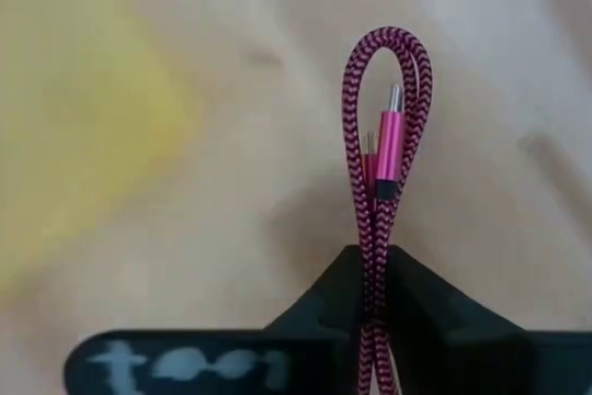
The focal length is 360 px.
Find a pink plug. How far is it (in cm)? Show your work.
Location: (393, 115)
Endpoints: (385, 199), (396, 85)
Size in pixels = sqrt((396 - 385)**2 + (199 - 85)**2) = 115 px
Actual size ~ 3.2 cm
Depth = focal length * actual size / size in pixels = 360 * 3.2 / 115 = 10.0 cm
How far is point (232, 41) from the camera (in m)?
0.135
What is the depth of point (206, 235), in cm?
13.4
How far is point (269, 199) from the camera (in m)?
0.130
